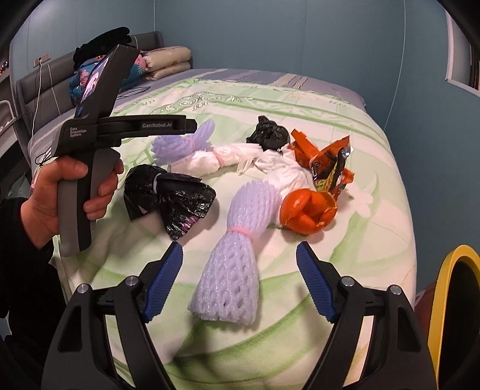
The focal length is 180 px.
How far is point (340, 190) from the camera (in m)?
0.202
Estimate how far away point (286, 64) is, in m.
1.306
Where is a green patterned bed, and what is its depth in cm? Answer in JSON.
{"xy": [372, 227], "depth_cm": 17.9}
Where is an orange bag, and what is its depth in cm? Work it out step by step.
Position in the image: (309, 213)
Endpoints: (303, 235), (311, 190)
Span in the image = sqrt((311 - 303)**2 + (235 - 190)**2) = 46 px
Real span ~ 4.6 cm
Depth = focal length * real span / span in the image = 180 * 4.6 / 46 = 18.0 cm
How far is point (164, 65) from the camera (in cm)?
133.0
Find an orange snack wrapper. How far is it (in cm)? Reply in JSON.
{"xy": [326, 162], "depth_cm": 21.5}
